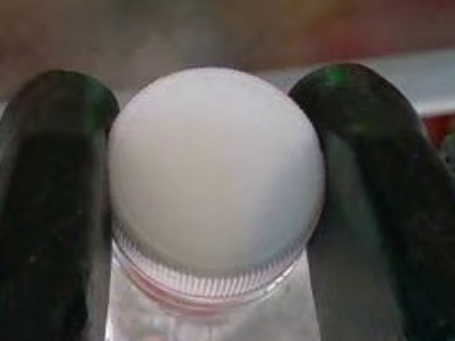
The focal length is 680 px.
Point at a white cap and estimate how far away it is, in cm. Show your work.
Location: (215, 158)
Edges: (216, 69), (216, 299)
Size in pixels = 299 - 69 = 230 px
Real size ≈ 2.8 cm
Distance from the camera = focal length · real size / size in pixels = 680 · 2.8 / 230 = 8.3 cm
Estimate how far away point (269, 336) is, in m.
0.107
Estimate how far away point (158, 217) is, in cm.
8.0
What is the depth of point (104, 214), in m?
0.077
